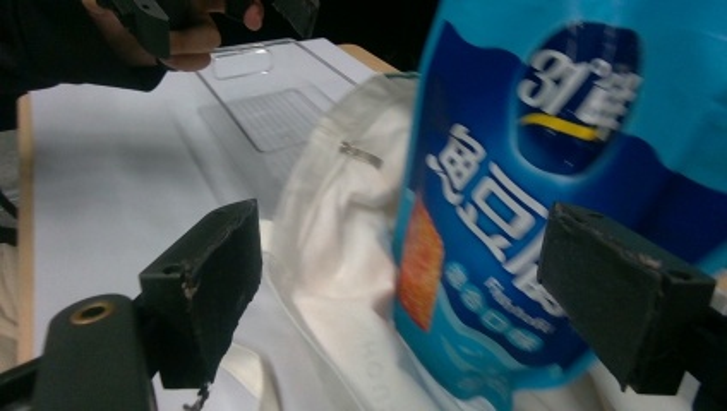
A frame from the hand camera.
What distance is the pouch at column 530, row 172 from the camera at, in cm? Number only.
16.9
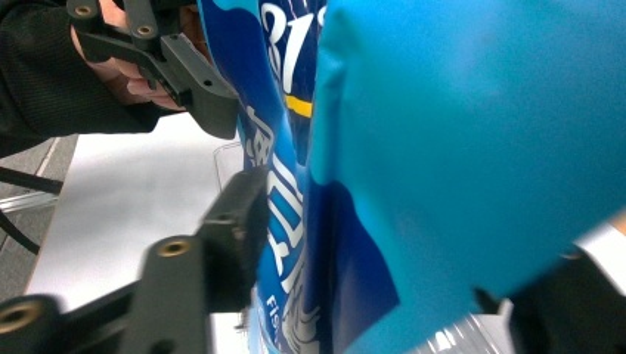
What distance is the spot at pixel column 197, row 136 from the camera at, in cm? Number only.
41.0
